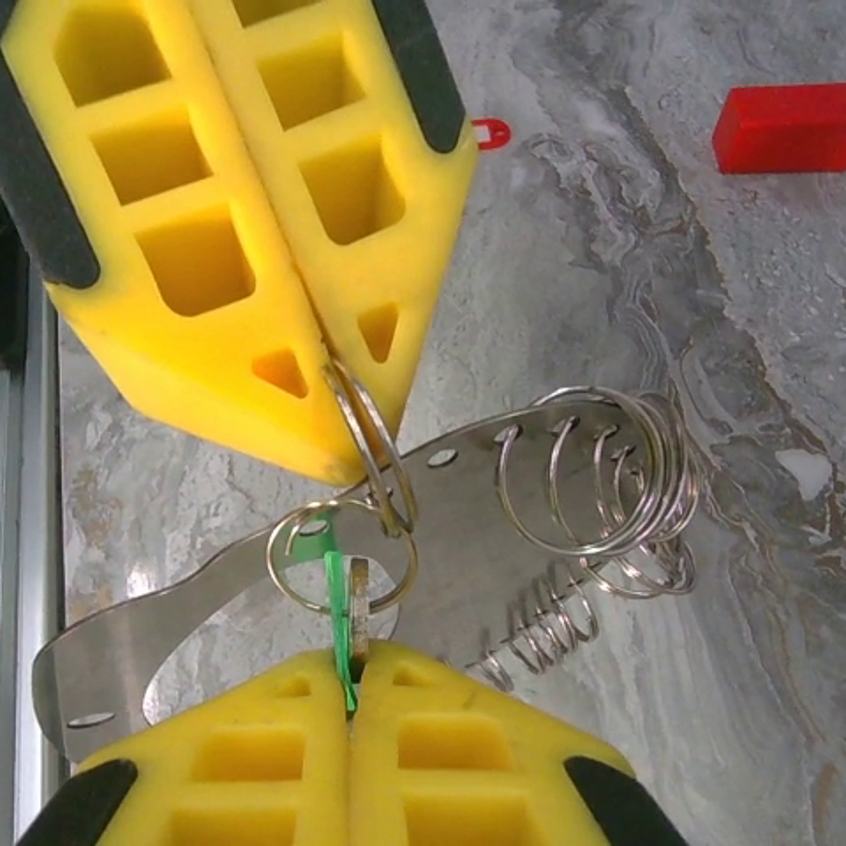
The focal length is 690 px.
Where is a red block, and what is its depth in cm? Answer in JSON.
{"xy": [772, 127], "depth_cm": 32.4}
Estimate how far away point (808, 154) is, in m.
0.33
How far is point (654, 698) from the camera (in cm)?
22.8
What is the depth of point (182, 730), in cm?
7.0
